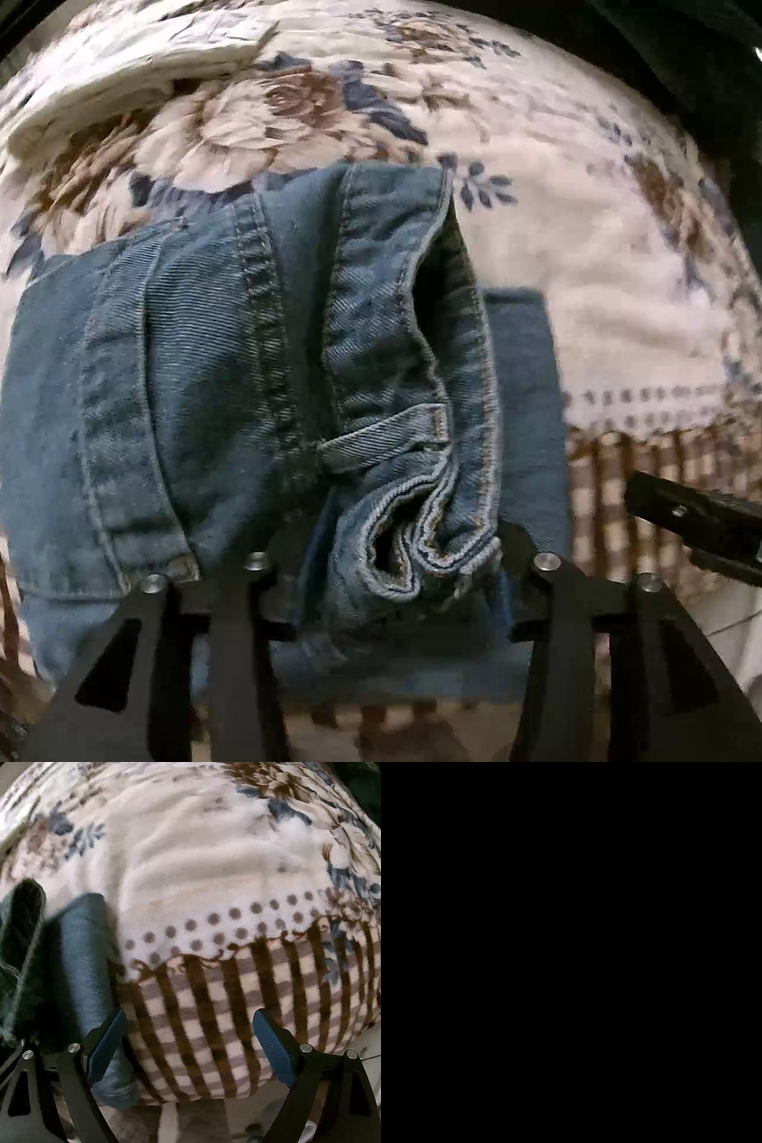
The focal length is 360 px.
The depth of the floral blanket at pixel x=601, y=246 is 220 millimetres.
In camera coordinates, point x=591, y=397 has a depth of 194 millimetres.
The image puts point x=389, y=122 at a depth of 228 millimetres.
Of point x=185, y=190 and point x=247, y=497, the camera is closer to point x=247, y=497.
